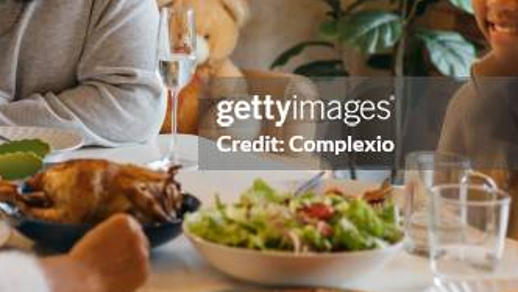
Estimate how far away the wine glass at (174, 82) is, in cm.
176.2
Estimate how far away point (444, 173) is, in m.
1.350
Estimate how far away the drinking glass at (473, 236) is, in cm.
122.8
